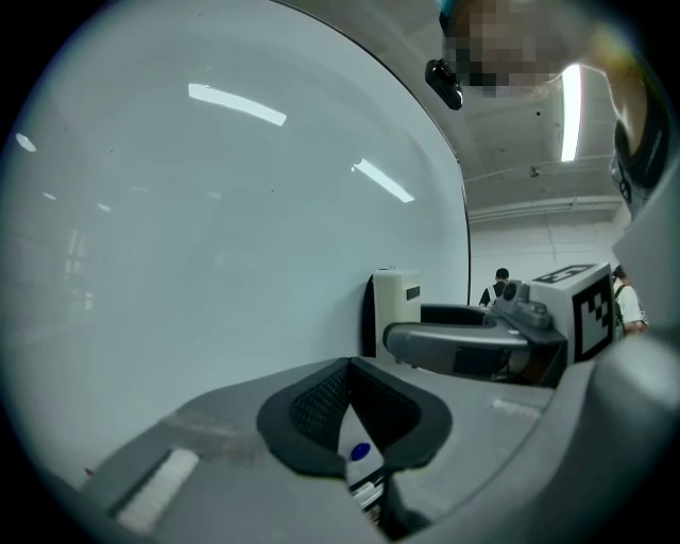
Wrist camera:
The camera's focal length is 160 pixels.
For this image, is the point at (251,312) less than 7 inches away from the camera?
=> Yes
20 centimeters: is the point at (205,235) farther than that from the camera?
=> No
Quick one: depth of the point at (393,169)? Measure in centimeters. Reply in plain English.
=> The point at (393,169) lies at roughly 21.4 centimeters from the camera.
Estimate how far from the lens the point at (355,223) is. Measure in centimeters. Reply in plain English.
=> The point at (355,223) lies at roughly 16.7 centimeters from the camera.
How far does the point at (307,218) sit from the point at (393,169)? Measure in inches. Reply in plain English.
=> The estimated distance from the point at (307,218) to the point at (393,169) is 6.9 inches.
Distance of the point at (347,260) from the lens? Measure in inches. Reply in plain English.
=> In camera coordinates, the point at (347,260) has a depth of 6.3 inches.
